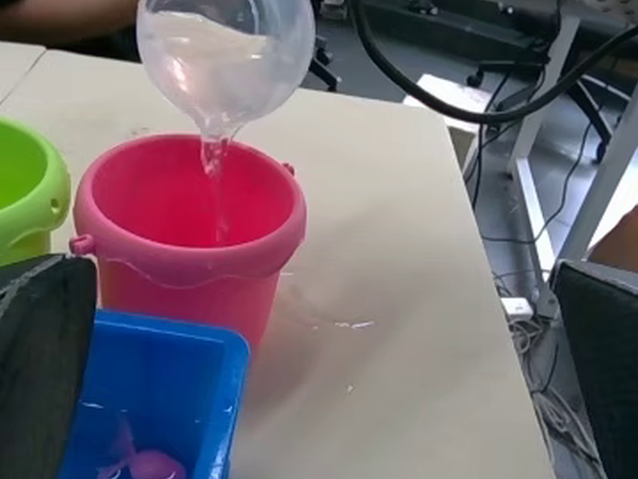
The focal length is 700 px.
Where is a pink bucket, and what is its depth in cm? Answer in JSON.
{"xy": [144, 213], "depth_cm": 37.3}
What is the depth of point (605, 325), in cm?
8.9
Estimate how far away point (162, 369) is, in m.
0.279
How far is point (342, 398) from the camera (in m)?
0.371
